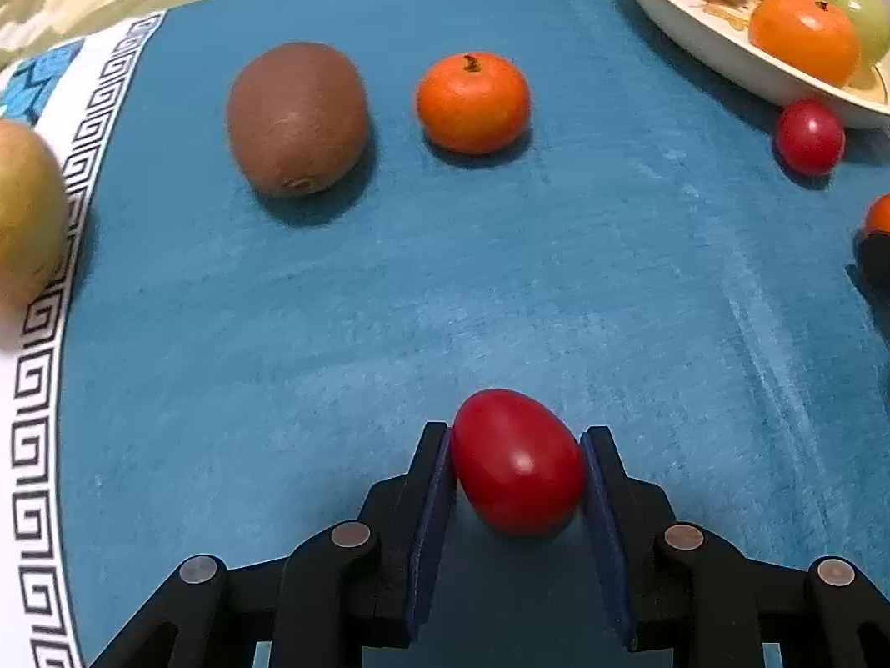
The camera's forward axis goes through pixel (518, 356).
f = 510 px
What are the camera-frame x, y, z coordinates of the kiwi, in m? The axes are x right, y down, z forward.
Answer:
(-0.066, -0.060, 0.135)
